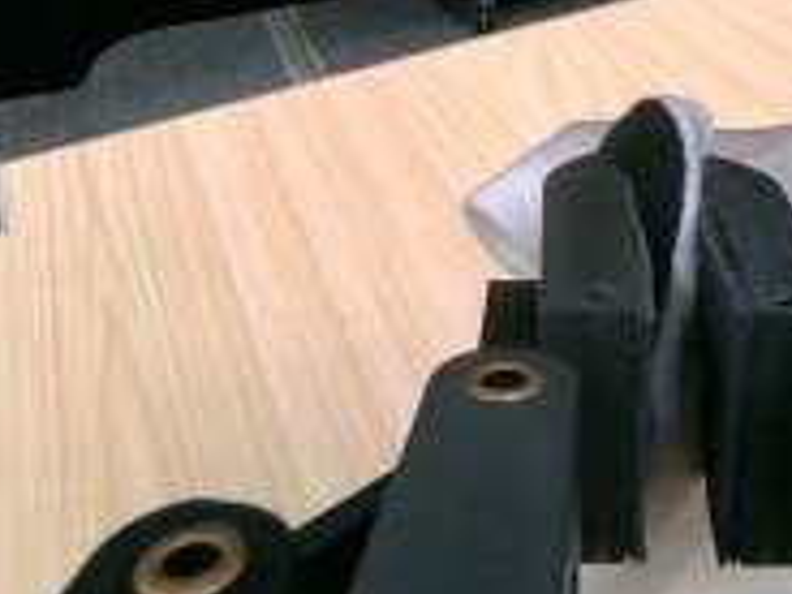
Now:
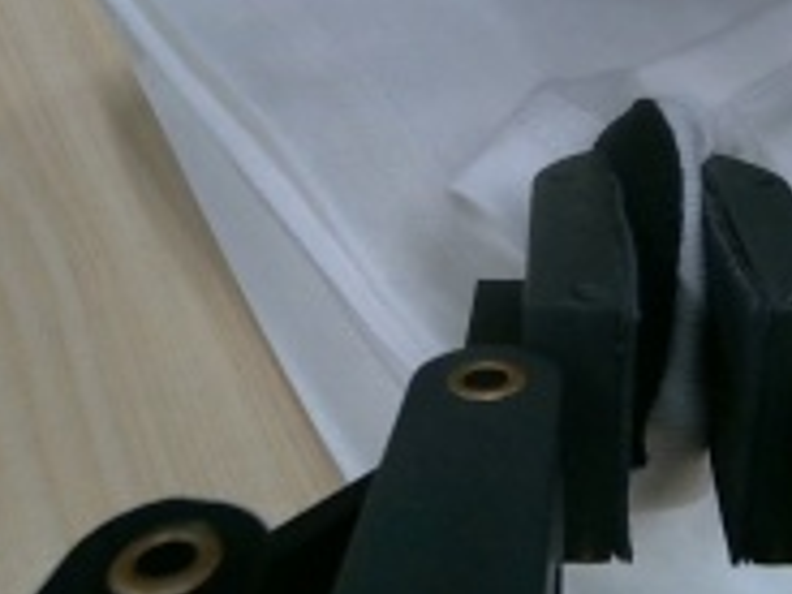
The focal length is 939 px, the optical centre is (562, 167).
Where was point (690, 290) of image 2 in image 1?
moved
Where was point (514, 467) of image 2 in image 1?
on the gripper
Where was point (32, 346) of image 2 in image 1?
out of view
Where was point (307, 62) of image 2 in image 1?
out of view
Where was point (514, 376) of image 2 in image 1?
on the gripper
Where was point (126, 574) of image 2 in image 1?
on the gripper
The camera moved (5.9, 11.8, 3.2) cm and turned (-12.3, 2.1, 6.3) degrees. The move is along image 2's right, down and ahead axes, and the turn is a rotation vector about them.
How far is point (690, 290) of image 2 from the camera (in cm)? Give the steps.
In image 1: it moved, so can't triangulate
Depth ≈ 9.2 cm
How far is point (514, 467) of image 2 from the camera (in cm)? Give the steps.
In image 1: it moves with the camera, so can't triangulate
Depth ≈ 6.0 cm
